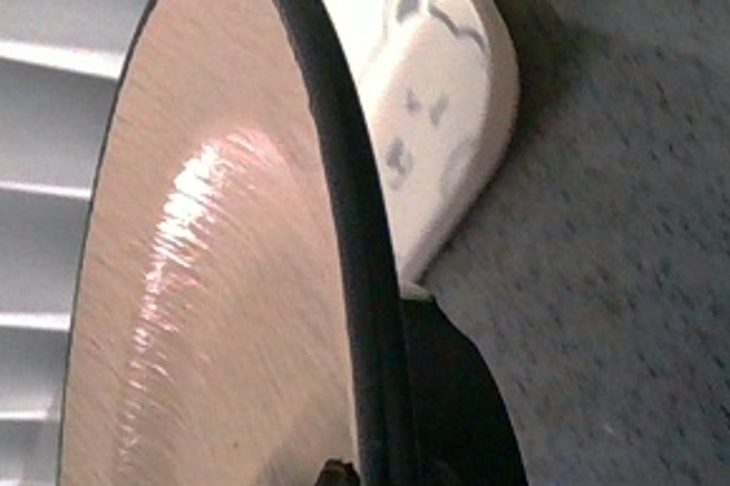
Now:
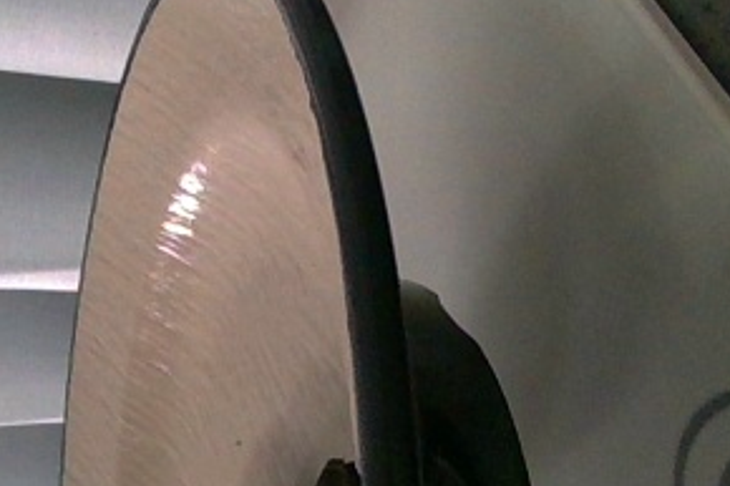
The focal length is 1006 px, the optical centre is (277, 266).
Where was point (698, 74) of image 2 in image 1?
out of view
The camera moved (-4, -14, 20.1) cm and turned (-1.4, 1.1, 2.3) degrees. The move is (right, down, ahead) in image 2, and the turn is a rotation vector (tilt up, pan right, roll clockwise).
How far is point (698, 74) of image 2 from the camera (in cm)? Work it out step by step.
Same point in image 1: out of view, so can't triangulate
Depth ≈ 15.3 cm
